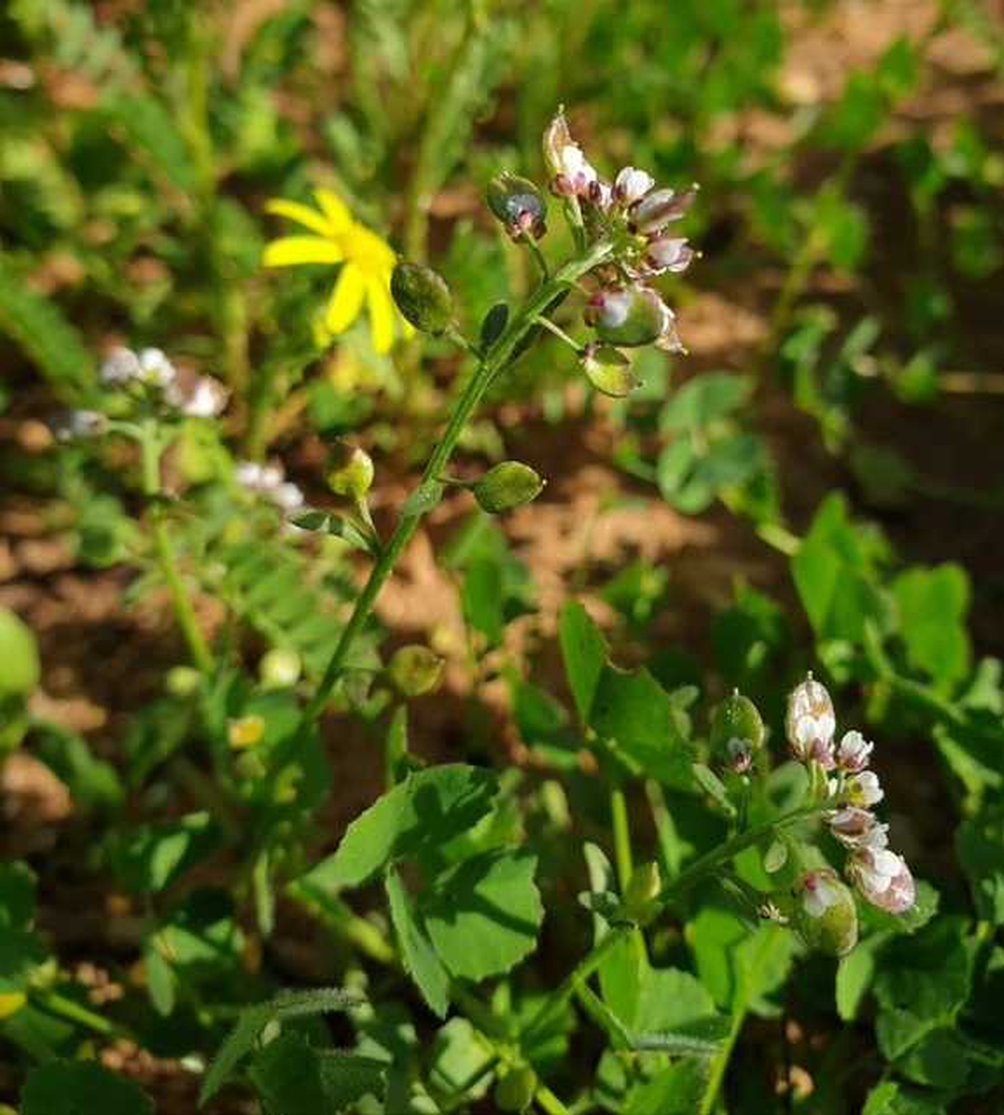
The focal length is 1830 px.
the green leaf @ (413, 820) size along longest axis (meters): 0.019
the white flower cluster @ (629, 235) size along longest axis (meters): 0.021
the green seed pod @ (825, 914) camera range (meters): 0.150
